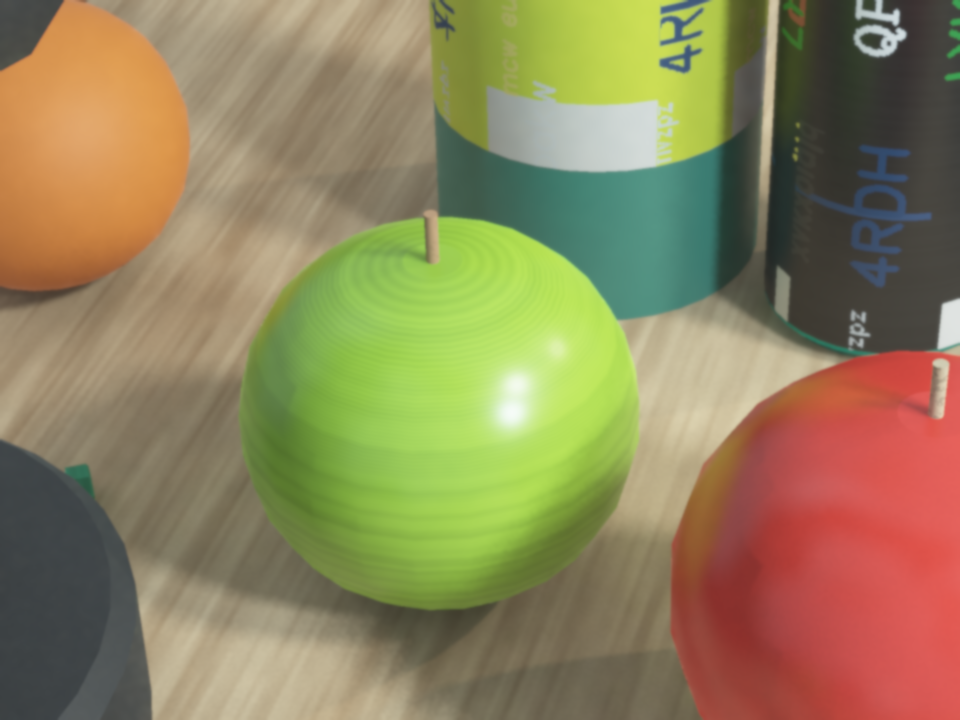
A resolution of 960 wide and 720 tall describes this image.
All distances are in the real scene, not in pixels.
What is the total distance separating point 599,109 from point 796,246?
0.053 meters

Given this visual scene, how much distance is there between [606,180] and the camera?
52.0 cm

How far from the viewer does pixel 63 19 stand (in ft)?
1.749

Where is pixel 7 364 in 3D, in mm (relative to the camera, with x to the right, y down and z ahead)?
(-106, 1, 536)

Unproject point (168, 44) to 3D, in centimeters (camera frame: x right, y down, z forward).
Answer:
(-8.5, -8.6, 65.1)

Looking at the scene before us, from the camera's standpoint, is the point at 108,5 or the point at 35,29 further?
the point at 108,5

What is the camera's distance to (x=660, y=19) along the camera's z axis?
0.499m

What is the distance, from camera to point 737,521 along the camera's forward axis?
1.273 feet

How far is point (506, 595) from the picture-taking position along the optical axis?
0.448 metres

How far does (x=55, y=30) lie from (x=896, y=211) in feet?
0.615

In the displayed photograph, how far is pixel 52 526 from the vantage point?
0.436m

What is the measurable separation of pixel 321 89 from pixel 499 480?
22.9 centimetres

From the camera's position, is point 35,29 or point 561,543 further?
point 561,543

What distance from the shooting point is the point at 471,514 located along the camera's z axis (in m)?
0.426

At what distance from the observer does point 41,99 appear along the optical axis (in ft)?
1.699

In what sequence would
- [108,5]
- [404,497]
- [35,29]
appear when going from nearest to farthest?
[35,29] < [404,497] < [108,5]

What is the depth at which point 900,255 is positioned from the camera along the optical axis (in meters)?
0.506

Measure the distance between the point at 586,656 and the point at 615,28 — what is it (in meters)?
0.132

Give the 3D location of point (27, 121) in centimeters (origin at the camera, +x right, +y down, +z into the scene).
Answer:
(-9.7, -5.1, 51.7)

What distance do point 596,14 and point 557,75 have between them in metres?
0.017

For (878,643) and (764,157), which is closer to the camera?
(878,643)

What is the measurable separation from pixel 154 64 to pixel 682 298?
130 mm

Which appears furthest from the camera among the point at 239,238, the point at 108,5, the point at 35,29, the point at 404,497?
the point at 108,5
